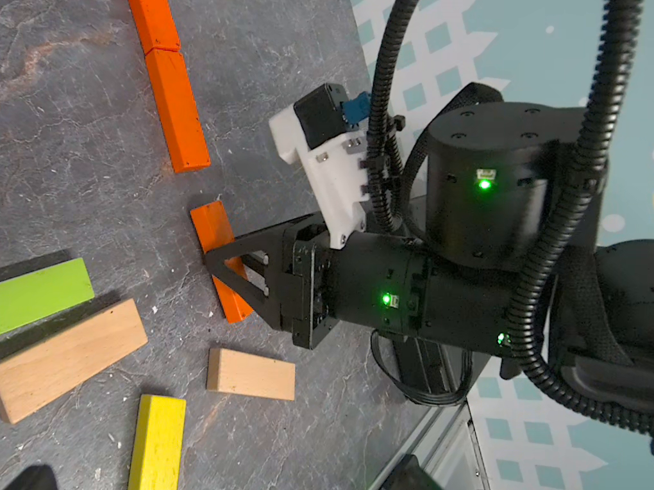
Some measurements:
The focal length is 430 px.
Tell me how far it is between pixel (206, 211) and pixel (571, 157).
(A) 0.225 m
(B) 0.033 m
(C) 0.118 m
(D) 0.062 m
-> A
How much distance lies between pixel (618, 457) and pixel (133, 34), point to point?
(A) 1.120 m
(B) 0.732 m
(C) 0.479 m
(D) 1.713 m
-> B
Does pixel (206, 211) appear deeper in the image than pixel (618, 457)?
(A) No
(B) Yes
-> A
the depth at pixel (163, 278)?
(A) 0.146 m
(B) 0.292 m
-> B
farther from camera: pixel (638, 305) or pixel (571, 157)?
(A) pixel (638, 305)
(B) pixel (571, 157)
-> A
